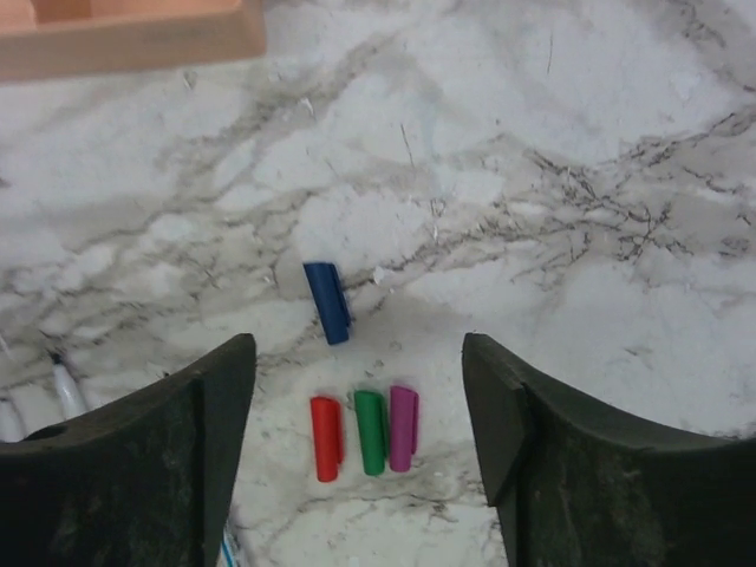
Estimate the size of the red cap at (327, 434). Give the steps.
True span ≈ 4.2 cm
Edge pixels: (324, 395), (332, 480)
Apparent span = sqrt((332 - 324)^2 + (480 - 395)^2) = 85 px
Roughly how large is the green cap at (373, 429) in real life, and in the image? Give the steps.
True span ≈ 4.2 cm
Edge pixels: (368, 390), (380, 473)
Apparent span = sqrt((380 - 368)^2 + (473 - 390)^2) = 84 px
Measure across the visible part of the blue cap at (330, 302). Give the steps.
True span ≈ 4.0 cm
Edge pixels: (318, 262), (343, 341)
Apparent span = sqrt((343 - 318)^2 + (341 - 262)^2) = 83 px
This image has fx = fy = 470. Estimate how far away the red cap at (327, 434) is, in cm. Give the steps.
Depth = focal length * true span / apparent span = 470 * 4.2 / 85 = 23.2 cm
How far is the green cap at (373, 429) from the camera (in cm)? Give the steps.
Depth = focal length * true span / apparent span = 470 * 4.2 / 84 = 23.5 cm
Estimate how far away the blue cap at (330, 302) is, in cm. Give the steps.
Depth = focal length * true span / apparent span = 470 * 4.0 / 83 = 22.7 cm
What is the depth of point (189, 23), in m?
0.19
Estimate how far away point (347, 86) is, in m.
0.23
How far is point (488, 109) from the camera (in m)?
0.23
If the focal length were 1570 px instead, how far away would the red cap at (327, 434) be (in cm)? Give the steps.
Depth = focal length * true span / apparent span = 1570 * 4.2 / 85 = 77.6 cm
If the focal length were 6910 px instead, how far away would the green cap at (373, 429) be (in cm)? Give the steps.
Depth = focal length * true span / apparent span = 6910 * 4.2 / 84 = 345.5 cm
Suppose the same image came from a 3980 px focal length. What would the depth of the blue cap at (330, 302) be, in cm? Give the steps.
Depth = focal length * true span / apparent span = 3980 * 4.0 / 83 = 191.8 cm
